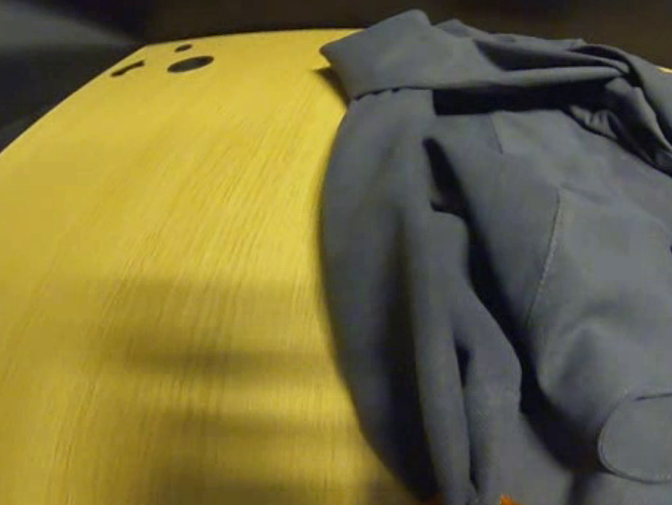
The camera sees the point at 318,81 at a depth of 42.3 cm.
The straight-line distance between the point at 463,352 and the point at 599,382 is 4.9 cm.
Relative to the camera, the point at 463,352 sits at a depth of 15.5 cm.
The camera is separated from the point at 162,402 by 17.4 cm.
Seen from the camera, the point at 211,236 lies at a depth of 25.4 cm.
